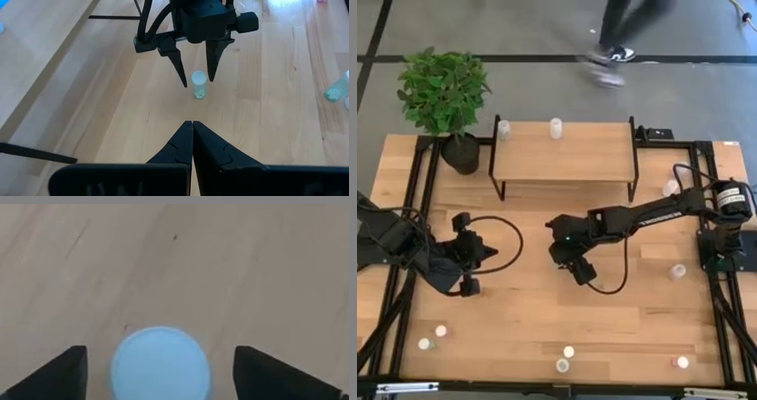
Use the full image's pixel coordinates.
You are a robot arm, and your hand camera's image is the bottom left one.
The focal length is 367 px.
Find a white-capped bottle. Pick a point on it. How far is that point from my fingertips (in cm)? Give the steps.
Where the fingertips would meet: at (163, 372), depth: about 10.9 cm
White-capped bottle: at (159, 377), depth: about 9.4 cm
Ahead = object depth - fingertip depth = 9.4 - 10.9 = -1.5 cm
Right of the fingertips: about -0.3 cm
Down from the fingertips: about -0.1 cm
Straight-line distance = sqrt(ahead^2 + right^2 + down^2) = sqrt((-1.5)^2 + (-0.3)^2 + (-0.1)^2) = 1.5 cm
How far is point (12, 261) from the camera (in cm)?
16.0
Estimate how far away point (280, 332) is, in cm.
16.6
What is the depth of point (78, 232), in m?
0.166
